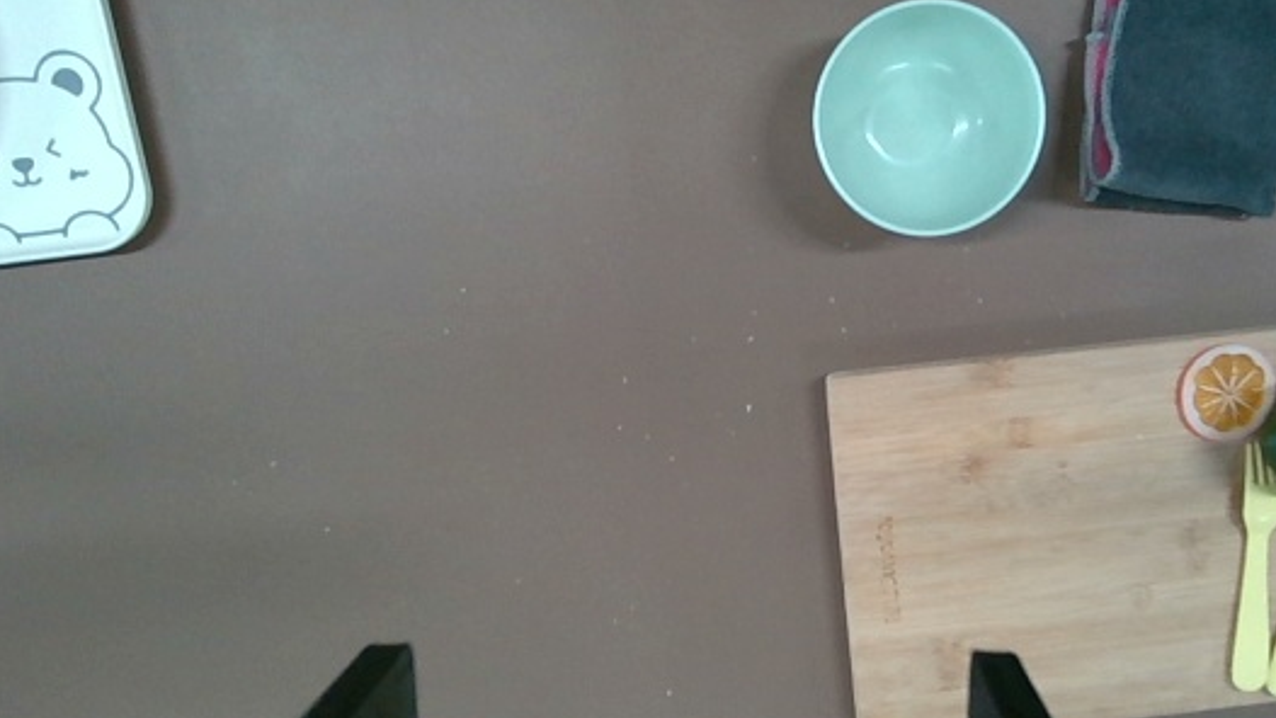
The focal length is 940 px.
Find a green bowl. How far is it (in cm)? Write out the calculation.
Location: (927, 120)
Opposite edges: (813, 117), (1044, 117)
Size in the image = 1044 − 813 = 231 px
Physical size ≈ 11.8 cm
Depth = focal length × physical size ÷ size in the image = 940 × 11.8 ÷ 231 = 48.0 cm
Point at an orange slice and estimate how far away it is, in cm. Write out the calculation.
Location: (1228, 382)
Opposite edges: (1227, 345), (1227, 440)
Size in the image = 440 − 345 = 95 px
Physical size ≈ 5.6 cm
Depth = focal length × physical size ÷ size in the image = 940 × 5.6 ÷ 95 = 55.4 cm
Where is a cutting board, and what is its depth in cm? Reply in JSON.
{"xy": [1034, 510], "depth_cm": 55.6}
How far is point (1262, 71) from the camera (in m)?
0.516
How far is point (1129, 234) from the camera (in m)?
0.545
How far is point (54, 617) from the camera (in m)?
0.569
